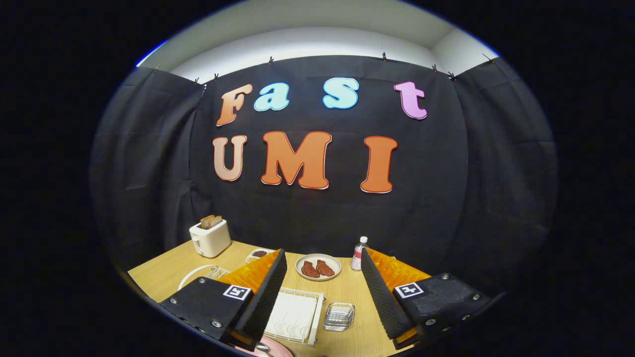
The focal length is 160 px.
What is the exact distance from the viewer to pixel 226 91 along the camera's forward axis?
2.547 feet

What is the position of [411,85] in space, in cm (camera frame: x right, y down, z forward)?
(47.6, -61.4, 60.6)

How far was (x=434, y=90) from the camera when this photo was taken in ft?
1.91

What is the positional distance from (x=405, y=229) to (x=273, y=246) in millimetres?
713

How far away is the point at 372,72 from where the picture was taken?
2.078 ft

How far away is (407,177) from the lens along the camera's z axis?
0.67 m

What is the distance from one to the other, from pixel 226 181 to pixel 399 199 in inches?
36.72

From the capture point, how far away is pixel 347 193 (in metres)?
0.72

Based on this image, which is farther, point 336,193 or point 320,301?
point 336,193

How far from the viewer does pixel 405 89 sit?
2.028 feet

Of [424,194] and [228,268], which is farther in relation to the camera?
[424,194]

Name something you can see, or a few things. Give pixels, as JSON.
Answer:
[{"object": "small clear glass dish", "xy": [339, 317]}, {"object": "spoon", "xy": [262, 348]}]

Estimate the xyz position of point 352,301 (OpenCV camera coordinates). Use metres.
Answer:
(0.099, 0.426, 0.379)

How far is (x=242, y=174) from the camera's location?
0.81m

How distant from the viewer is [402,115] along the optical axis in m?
0.64

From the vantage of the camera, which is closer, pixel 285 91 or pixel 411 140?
pixel 411 140

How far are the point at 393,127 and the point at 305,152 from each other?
1.426 ft

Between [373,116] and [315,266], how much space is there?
0.80 meters
